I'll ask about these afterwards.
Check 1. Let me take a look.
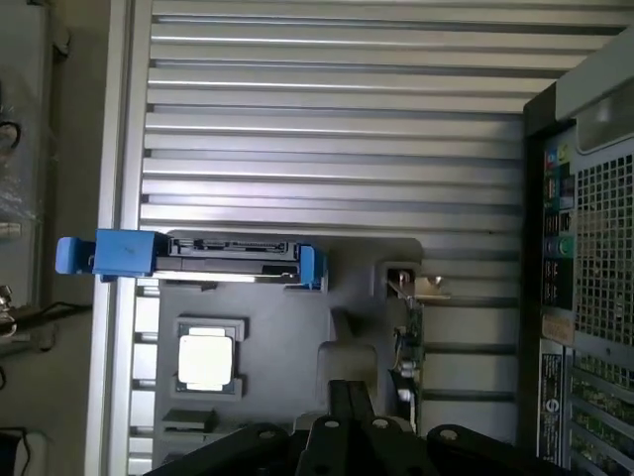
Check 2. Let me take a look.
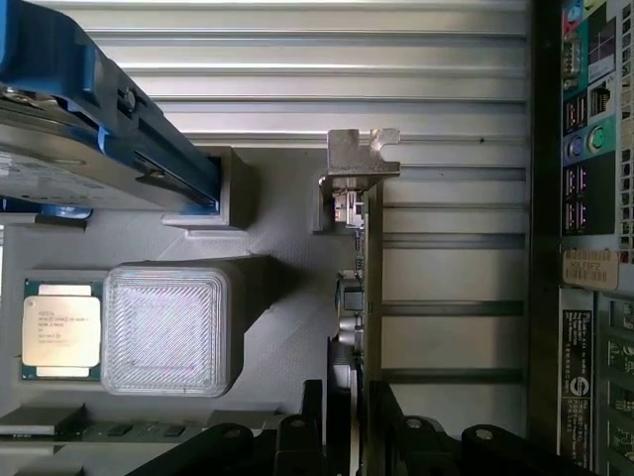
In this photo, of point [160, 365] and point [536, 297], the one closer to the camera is point [160, 365].
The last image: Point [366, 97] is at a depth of 23.2 cm.
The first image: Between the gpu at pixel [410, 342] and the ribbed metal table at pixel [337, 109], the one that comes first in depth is the gpu.
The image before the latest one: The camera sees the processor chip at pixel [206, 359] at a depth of 31.1 cm.
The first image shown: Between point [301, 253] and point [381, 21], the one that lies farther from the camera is point [381, 21].
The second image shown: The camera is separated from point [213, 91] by 23.3 cm.
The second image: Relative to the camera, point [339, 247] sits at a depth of 22.5 cm.
